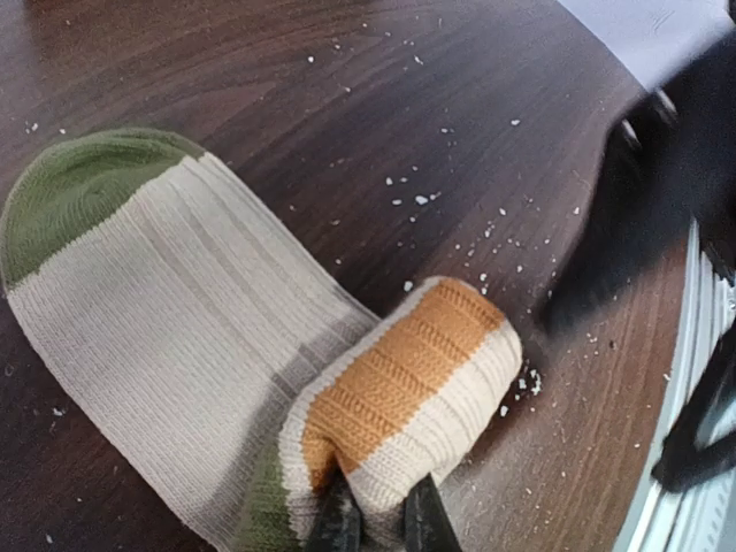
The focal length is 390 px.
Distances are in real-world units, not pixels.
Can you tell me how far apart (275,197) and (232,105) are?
0.05 meters

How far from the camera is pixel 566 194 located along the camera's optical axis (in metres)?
0.20

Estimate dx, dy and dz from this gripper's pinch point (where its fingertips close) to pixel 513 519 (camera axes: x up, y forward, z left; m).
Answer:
(-0.037, 0.031, -0.051)

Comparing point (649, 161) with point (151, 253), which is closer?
point (649, 161)

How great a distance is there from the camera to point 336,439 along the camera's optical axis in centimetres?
7.9

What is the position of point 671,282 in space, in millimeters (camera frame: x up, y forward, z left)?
(3, 228, -214)

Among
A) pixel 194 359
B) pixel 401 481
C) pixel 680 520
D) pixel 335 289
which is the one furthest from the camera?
pixel 680 520

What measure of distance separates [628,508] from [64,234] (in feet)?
0.89

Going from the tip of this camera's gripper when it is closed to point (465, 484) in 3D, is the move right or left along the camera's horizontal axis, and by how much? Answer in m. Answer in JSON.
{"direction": "right", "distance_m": 0.030}

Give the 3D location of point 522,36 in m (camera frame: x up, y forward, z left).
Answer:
(0.213, 0.267, -0.123)

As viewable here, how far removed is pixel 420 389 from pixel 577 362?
0.12 m

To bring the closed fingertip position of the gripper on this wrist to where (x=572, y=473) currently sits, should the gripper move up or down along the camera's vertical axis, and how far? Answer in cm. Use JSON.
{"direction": "down", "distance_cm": 2.9}

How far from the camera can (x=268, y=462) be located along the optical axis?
0.278ft

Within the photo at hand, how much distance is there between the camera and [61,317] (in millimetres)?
91

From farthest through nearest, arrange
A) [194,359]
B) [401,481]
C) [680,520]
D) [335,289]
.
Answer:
[680,520] → [335,289] → [194,359] → [401,481]

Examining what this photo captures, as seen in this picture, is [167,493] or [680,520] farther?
[680,520]

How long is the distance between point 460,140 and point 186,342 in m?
0.15

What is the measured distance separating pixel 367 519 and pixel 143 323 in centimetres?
8.4

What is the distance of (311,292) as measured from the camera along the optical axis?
4.80 inches

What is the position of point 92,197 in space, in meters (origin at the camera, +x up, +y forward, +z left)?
(0.030, 0.103, 0.096)

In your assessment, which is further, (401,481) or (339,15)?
(339,15)

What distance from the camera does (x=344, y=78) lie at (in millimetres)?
166

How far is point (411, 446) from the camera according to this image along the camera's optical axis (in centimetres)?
7.7

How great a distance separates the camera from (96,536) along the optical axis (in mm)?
75

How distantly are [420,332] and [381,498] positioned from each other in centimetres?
3.8

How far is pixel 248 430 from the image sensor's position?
3.96 inches

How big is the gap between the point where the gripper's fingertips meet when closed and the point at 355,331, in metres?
0.05
